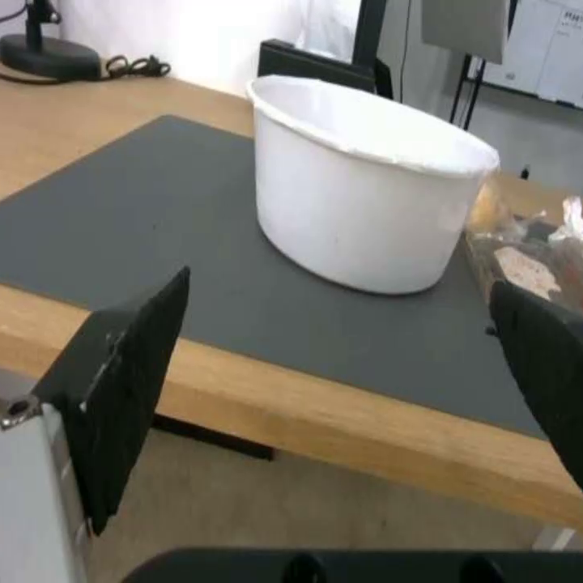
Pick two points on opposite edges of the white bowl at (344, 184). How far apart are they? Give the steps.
True size ≈ 18.1 cm
Edges: (254, 150), (462, 228)
Apparent size = √((462 − 254)² + (228 − 150)²) = 222 px
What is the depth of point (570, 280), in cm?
40.4
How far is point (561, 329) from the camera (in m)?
0.09
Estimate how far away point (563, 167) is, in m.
2.96
